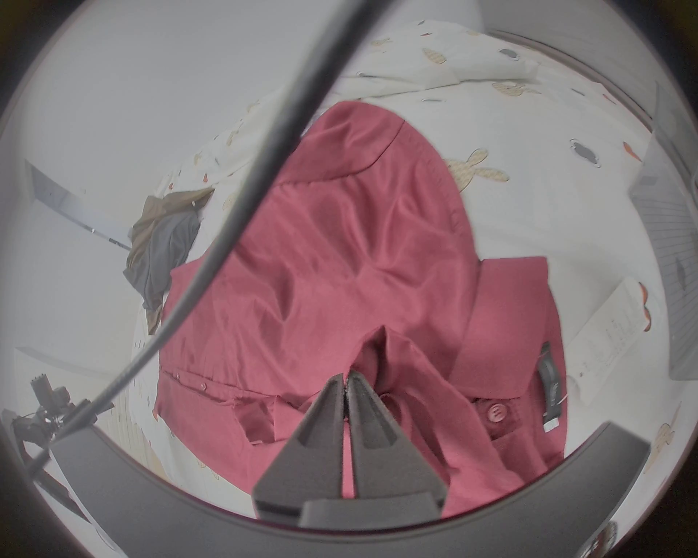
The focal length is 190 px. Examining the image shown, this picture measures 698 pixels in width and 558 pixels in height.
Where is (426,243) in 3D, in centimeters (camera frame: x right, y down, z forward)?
(5.3, -2.4, 12.1)

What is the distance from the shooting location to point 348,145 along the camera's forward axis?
15.8cm

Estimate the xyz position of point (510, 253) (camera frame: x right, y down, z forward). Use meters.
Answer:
(0.128, -0.020, 0.119)

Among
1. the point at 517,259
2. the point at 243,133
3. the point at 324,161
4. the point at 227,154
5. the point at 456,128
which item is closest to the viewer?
the point at 517,259

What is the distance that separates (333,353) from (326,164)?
0.545ft

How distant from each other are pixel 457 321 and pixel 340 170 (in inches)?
6.16

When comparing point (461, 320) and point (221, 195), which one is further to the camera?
point (221, 195)

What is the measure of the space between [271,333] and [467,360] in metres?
0.173

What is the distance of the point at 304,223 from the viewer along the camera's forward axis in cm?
16.1

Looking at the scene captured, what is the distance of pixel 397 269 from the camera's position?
5.49 inches

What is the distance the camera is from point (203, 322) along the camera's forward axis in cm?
23.8

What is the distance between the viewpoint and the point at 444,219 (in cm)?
12.2

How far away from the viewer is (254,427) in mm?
139

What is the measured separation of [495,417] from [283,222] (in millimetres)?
218

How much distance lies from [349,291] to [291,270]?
64 millimetres

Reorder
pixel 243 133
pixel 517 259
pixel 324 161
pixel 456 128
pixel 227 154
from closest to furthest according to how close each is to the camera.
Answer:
pixel 517 259 → pixel 324 161 → pixel 456 128 → pixel 243 133 → pixel 227 154

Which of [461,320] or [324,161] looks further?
[324,161]

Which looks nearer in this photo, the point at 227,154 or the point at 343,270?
the point at 343,270

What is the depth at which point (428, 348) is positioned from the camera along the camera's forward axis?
0.114 meters

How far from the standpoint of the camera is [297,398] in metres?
0.145

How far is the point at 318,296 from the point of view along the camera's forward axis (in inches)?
6.80

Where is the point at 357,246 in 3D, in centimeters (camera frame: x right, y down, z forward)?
(0.8, -2.8, 16.1)

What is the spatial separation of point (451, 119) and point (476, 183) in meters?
0.130
